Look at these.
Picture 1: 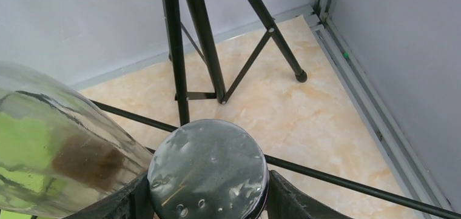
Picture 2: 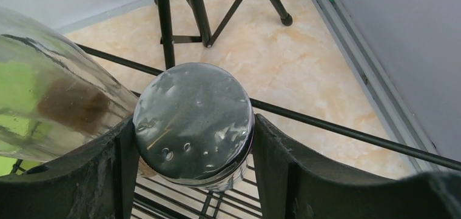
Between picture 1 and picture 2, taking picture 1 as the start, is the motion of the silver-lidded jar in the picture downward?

no

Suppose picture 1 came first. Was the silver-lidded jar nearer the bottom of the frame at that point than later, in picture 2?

yes

